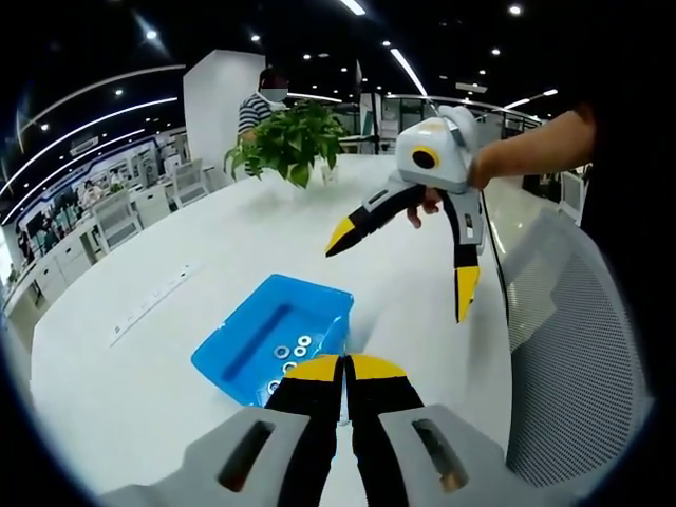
Which lies at a shorter distance from the camera: the spot at (x=360, y=181) or the spot at (x=250, y=273)?
the spot at (x=250, y=273)
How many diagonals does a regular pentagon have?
A regular pentagon has five diagonals.
Find the difference in distance from the camera, the spot at (x=487, y=102) versus the container at pixel (x=258, y=337).
about 3.546 meters
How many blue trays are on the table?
There is one blue tray on the table.
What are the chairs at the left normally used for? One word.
Sitting
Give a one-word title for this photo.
Workspace
